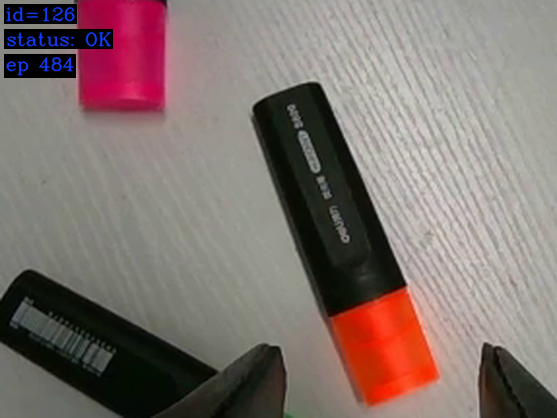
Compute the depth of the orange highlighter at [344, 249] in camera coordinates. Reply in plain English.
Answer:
The camera is 9.5 inches from the orange highlighter at [344, 249].
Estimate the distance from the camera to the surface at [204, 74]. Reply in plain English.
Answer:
Roughly 10.4 inches.
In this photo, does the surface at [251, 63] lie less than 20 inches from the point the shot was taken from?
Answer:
yes
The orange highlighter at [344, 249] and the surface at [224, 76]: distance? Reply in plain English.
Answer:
Somewhere around 2.8 inches.
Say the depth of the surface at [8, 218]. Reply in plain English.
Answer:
10.3 inches, roughly.
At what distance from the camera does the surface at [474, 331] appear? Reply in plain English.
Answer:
Maybe 9.9 inches.
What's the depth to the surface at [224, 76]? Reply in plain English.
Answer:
It's about 10.4 inches away.
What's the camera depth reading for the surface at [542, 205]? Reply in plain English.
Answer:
10.1 inches.
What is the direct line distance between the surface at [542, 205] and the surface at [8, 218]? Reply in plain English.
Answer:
Just about 6.9 inches.
